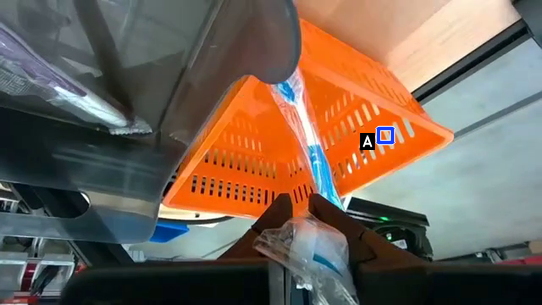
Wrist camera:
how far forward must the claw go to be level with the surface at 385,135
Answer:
6.8 centimeters
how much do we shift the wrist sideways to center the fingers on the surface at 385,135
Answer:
6.0 centimeters right
